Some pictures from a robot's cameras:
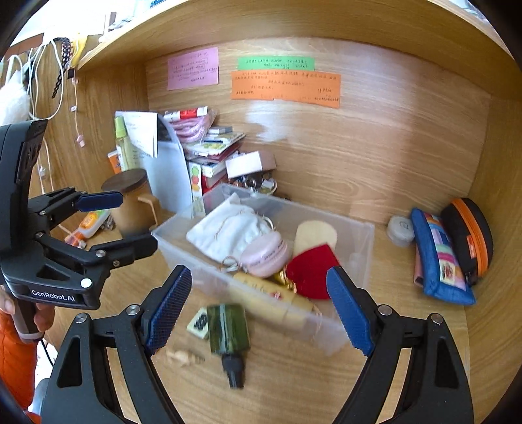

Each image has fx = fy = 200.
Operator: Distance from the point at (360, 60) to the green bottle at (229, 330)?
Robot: 16.5 inches
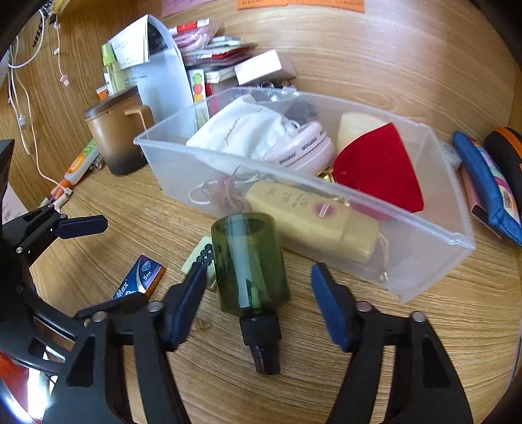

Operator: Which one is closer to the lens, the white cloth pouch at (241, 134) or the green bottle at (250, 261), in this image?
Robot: the green bottle
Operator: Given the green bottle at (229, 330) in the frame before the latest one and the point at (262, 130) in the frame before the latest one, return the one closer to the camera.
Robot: the green bottle at (229, 330) in the frame before the latest one
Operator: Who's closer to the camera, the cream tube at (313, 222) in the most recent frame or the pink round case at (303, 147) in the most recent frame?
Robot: the cream tube
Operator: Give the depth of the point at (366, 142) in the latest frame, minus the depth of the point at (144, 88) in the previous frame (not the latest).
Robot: -10.3 inches
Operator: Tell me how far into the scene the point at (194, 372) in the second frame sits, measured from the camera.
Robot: 3.7 inches
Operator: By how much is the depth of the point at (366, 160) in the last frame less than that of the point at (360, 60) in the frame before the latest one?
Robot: 3.6 inches
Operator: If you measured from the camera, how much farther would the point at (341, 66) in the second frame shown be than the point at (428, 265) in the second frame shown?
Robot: 6.0 inches
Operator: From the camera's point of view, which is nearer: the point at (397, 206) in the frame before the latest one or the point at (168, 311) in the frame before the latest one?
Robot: the point at (168, 311) in the frame before the latest one
